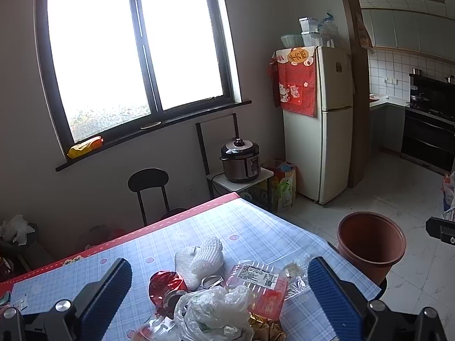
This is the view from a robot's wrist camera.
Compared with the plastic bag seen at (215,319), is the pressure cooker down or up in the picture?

Up

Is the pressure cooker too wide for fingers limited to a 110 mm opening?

Yes

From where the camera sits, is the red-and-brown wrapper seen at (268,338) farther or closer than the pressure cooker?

Closer

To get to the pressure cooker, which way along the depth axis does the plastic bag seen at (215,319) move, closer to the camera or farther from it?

Farther

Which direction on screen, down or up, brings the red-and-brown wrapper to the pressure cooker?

Up

